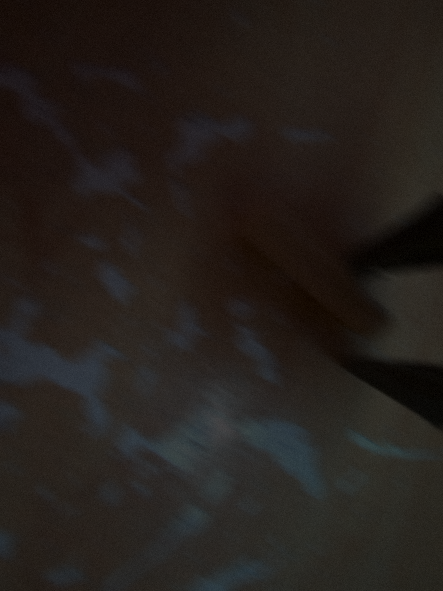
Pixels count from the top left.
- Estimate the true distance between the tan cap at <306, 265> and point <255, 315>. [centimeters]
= 2.3
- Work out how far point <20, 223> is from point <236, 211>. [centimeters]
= 5.6
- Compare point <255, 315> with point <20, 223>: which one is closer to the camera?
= point <20, 223>
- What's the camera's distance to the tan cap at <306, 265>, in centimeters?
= 8.3
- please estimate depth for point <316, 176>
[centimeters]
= 9.6
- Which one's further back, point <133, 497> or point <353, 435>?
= point <353, 435>
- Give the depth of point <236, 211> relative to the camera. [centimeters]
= 8.4
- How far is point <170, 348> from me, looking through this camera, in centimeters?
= 7.3
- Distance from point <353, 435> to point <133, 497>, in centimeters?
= 7.7
